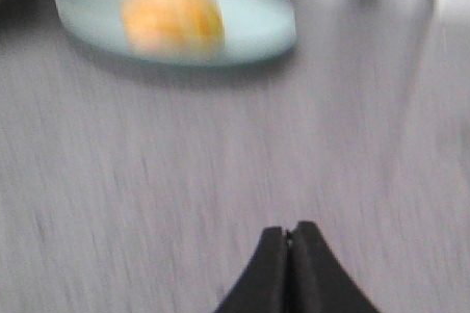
is it lined up with the teal plate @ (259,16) within 2in or not
(a) No
(b) Yes
b
After going 9.9in forward, am I still short of the teal plate?
(a) No
(b) Yes
b
